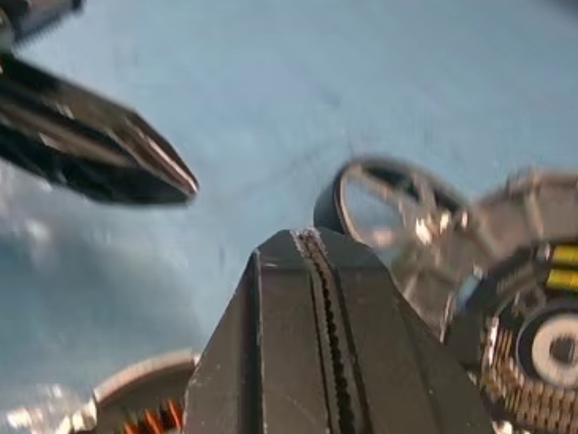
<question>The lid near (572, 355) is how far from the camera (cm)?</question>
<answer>16</answer>
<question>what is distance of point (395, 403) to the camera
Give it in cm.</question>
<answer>7</answer>
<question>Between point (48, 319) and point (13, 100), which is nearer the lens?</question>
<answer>point (13, 100)</answer>
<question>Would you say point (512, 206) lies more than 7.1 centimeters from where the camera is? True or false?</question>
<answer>true</answer>
